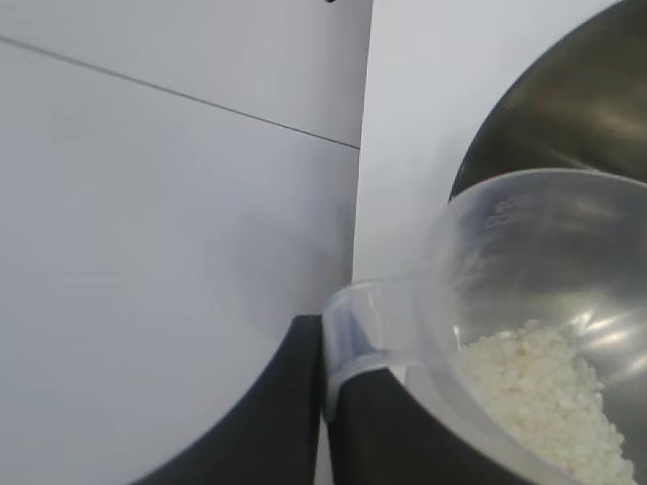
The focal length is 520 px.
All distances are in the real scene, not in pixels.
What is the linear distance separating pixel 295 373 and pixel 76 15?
495 millimetres

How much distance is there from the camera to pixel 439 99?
1.337ft

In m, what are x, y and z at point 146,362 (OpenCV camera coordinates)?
(-0.164, 0.120, 0.467)

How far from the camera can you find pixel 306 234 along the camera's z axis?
590mm

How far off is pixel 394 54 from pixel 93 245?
0.308 m

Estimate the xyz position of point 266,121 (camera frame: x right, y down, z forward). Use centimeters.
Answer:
(-7.1, -11.6, 58.1)

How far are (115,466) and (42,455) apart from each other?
0.188ft

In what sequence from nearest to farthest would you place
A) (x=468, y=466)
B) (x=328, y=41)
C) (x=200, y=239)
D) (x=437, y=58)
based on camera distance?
(x=468, y=466)
(x=437, y=58)
(x=200, y=239)
(x=328, y=41)

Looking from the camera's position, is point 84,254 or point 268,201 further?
point 268,201

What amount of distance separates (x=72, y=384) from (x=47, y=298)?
73 millimetres

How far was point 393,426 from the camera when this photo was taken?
7.5 cm

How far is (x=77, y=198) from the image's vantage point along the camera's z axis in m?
0.455

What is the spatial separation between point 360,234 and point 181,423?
0.236 metres

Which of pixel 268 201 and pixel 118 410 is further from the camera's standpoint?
pixel 268 201

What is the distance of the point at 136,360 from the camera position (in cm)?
46.2

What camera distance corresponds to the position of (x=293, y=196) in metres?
0.587

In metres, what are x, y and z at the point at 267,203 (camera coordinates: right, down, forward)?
(-0.068, -0.025, 0.565)

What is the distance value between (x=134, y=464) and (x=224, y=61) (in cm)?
39.7

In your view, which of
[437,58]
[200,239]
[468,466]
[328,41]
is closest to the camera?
[468,466]

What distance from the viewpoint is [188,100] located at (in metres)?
0.529

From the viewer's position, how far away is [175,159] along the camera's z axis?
51.1cm

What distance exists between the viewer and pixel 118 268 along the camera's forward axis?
1.526 feet
